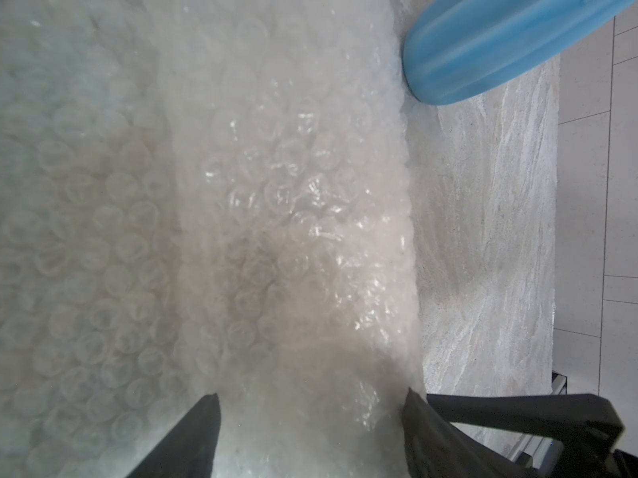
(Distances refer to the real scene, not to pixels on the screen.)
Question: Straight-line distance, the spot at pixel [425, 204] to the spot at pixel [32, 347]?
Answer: approx 0.217 m

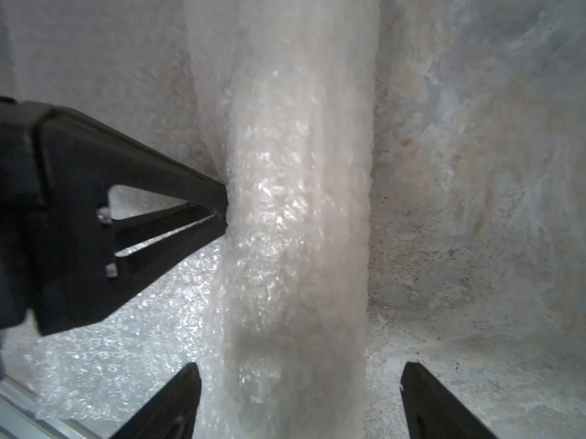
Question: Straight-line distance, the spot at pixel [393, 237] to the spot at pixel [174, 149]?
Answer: approx 0.146 m

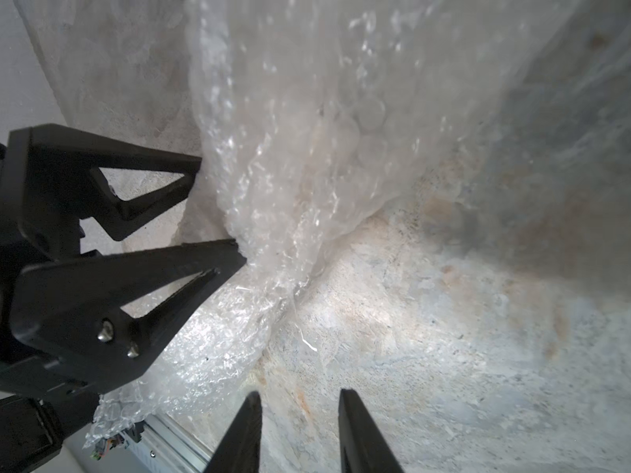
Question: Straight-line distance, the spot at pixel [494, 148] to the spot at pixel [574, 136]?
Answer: approx 0.026 m

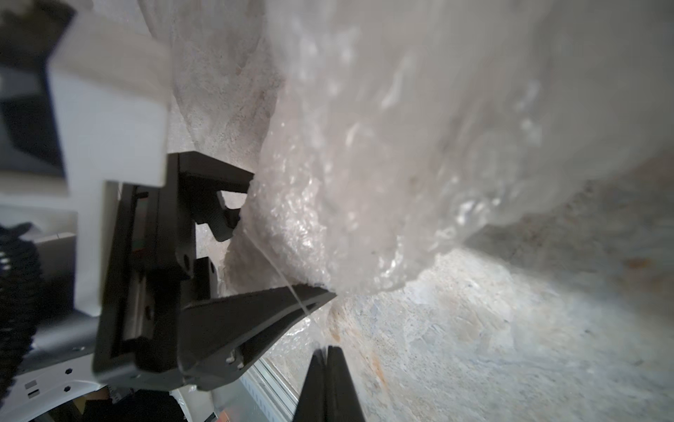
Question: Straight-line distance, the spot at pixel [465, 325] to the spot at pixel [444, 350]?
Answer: approx 0.023 m

